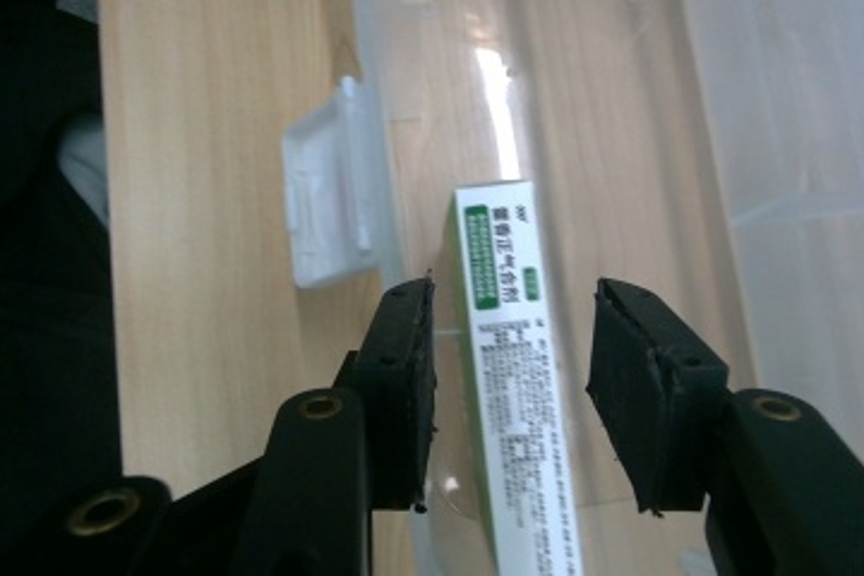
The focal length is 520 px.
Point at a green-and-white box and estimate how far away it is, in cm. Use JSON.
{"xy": [512, 361], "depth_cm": 17.5}
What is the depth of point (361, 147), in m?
0.179
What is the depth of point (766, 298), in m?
0.284
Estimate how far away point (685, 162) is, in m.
0.291
